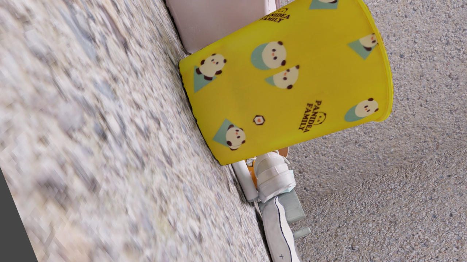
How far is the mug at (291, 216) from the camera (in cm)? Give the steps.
Edge pixels: (279, 194), (296, 239)
True size ~ 12.5 cm
Size in the image = sqrt((296 - 279)**2 + (239 - 194)**2) = 48 px
Focal length ~ 330 px
Distance from the camera = focal length * true size / size in the image = 330 * 12.5 / 48 = 85.9 cm
